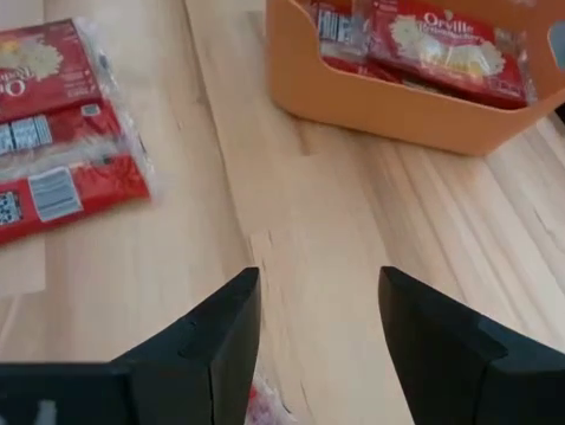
Q1. If I want the fingers aimed exactly at the red popcorn bag @ x=460, y=53, how do I shift them without going forward? Measure in m. Format: JSON Positive means right and down.
A1. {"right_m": 0.150, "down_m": -0.073}

Q2. Checking alignment with the barcode @ x=52, y=187: does the arm go left or right? Format: JSON
A2. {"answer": "left"}

Q3. Work out how far the gripper fingertips are from the basket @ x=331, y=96. Measure in m. Format: JSON
A3. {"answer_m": 0.246}

Q4. Report the distance the barcode @ x=52, y=187 lies ahead of the fingertips along the gripper's heading. Measure in m. Format: JSON
A4. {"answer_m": 0.166}

